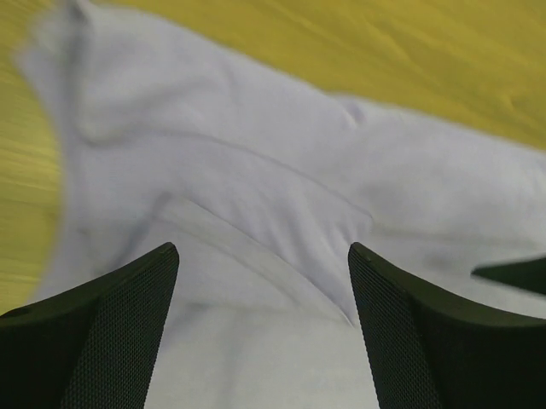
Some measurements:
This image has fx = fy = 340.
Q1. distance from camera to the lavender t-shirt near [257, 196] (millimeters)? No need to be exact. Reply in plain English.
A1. The camera is separated from the lavender t-shirt near [257, 196] by 250 mm.

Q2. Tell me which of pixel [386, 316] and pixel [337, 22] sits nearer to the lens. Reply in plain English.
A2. In the comparison between pixel [386, 316] and pixel [337, 22], the closer to the camera is pixel [386, 316].

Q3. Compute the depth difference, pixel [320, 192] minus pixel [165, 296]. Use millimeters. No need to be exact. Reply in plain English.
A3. The additional distance from the camera to pixel [320, 192], beyond pixel [165, 296], is 138 mm.

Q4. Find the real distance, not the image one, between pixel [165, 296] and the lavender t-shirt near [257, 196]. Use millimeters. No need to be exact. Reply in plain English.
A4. The distance separating pixel [165, 296] and the lavender t-shirt near [257, 196] is roughly 130 mm.

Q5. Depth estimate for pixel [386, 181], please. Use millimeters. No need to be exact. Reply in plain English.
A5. The estimated depth of pixel [386, 181] from the camera is 293 mm.

